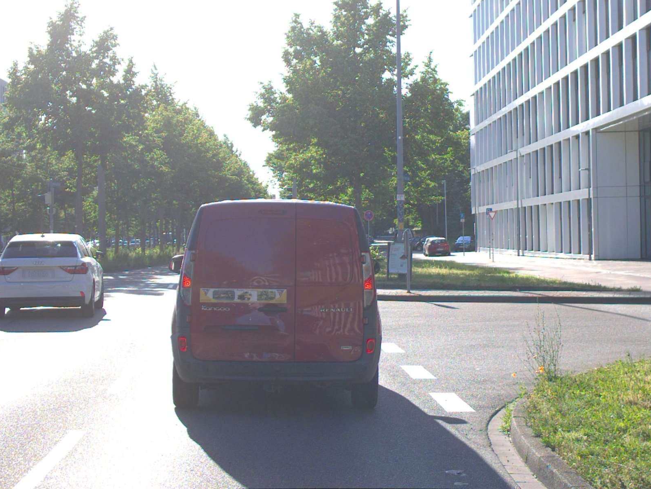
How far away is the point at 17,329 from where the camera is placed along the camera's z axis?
20697 mm

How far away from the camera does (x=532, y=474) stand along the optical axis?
8763 millimetres

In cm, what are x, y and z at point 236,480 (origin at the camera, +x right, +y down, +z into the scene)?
(-54, 143, 852)

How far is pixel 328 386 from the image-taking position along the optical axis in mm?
10968

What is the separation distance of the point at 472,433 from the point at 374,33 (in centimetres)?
4461

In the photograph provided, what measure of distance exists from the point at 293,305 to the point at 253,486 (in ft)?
8.92

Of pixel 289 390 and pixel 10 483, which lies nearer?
pixel 10 483

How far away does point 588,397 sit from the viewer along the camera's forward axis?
11.4m

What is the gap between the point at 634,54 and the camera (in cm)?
6432

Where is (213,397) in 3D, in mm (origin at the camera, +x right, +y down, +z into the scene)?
(-945, 1275, 11768)

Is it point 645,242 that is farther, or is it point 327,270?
point 645,242

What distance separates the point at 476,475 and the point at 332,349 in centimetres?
248

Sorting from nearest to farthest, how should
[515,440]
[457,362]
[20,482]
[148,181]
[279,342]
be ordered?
[20,482], [515,440], [279,342], [457,362], [148,181]

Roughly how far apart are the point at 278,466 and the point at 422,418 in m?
2.71

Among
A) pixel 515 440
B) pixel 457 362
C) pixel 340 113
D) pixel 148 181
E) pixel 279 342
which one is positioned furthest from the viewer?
pixel 148 181

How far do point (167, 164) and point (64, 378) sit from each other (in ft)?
168

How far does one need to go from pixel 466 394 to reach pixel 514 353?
14.5ft

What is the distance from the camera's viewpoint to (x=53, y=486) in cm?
828

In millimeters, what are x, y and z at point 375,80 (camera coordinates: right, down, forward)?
(1874, -6070, 52100)

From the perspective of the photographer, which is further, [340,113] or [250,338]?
[340,113]

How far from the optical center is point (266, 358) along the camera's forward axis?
10970 millimetres

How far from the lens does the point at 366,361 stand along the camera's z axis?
11.1 metres

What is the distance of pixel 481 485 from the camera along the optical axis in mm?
8339
